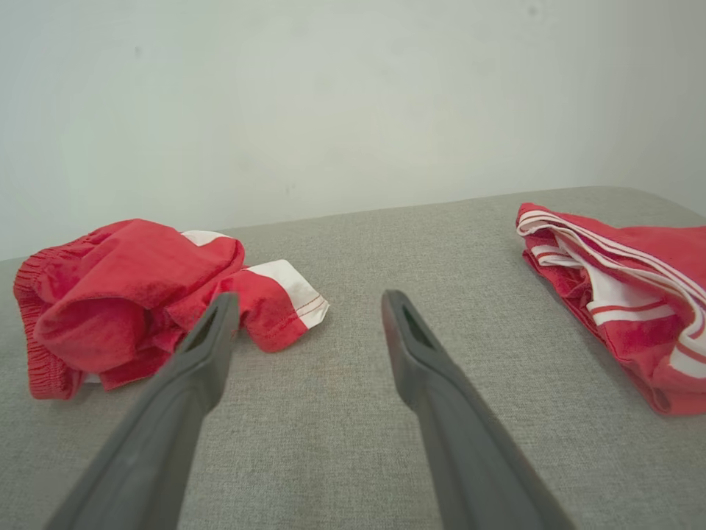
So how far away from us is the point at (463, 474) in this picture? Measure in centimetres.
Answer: Depth: 6 cm.
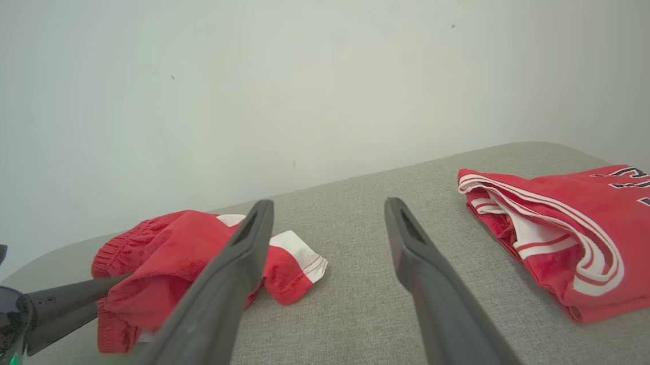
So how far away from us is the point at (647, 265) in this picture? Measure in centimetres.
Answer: Depth: 17 cm.
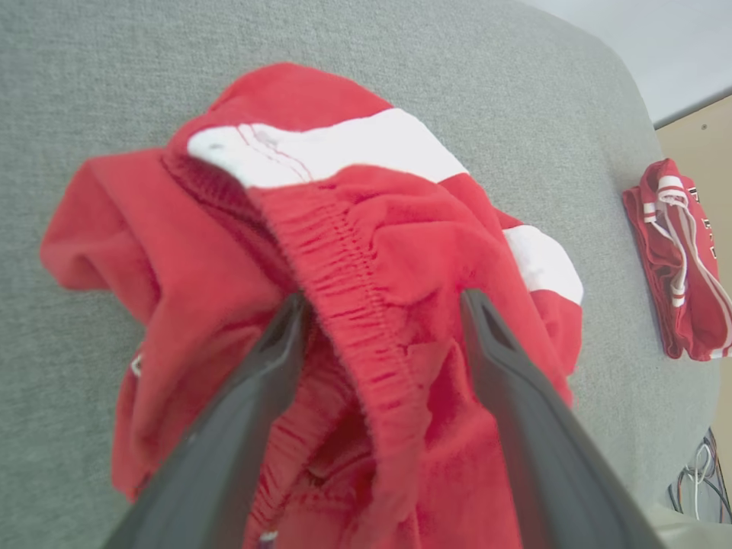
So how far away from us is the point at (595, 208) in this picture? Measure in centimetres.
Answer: Depth: 29 cm.
